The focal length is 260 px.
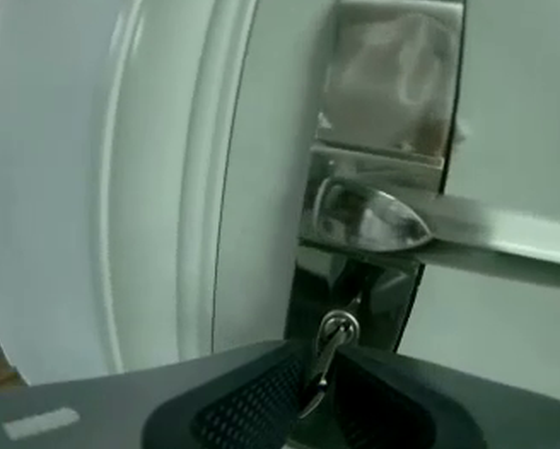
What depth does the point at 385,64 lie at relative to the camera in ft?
0.334

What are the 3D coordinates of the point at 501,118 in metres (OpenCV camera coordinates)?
(0.100, -0.049, 0.087)

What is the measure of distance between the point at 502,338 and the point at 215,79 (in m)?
0.222

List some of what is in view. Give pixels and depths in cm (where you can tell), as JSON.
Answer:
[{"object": "key", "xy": [323, 362]}, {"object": "handle", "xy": [523, 244], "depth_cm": 8.8}]

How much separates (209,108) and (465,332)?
195mm

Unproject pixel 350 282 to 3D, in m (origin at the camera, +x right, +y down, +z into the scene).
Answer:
(0.034, 0.029, 0.121)

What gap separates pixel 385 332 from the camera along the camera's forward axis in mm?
119

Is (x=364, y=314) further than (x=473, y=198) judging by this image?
Yes

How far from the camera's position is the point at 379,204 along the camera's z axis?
108 millimetres

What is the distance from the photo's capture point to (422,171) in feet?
0.328

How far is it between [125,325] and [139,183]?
124 mm

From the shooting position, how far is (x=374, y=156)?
0.109m

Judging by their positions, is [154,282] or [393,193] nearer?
[393,193]

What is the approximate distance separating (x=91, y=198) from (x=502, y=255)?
1.031 ft

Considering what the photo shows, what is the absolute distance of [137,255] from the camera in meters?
0.185

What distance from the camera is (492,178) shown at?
0.093 m

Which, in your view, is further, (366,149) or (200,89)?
(200,89)

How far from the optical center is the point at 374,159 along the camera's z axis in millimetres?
109
